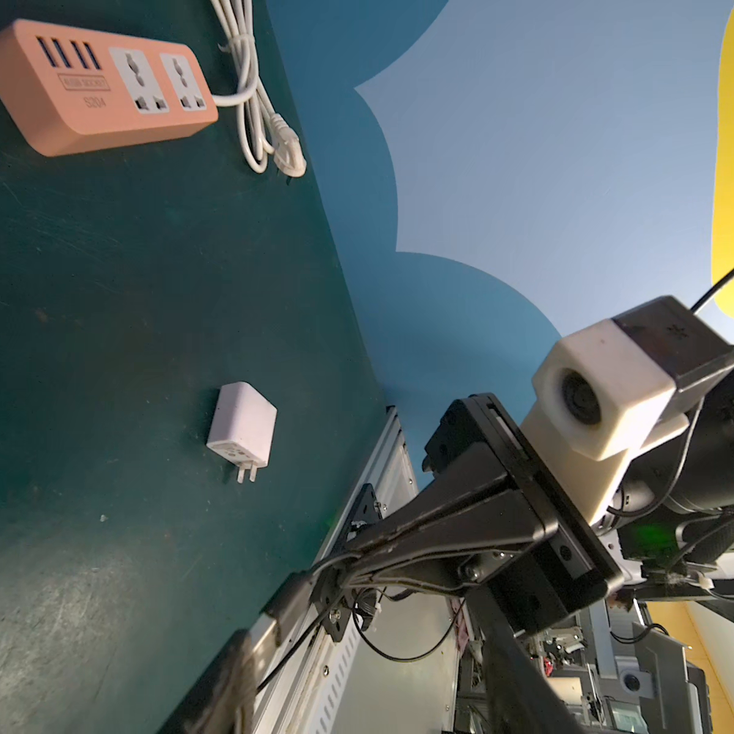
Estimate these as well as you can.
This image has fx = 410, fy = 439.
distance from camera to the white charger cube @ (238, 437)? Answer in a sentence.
In camera coordinates, the white charger cube @ (238, 437) has a depth of 12.2 inches.
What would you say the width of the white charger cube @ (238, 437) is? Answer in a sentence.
The true width of the white charger cube @ (238, 437) is 1.9 inches.
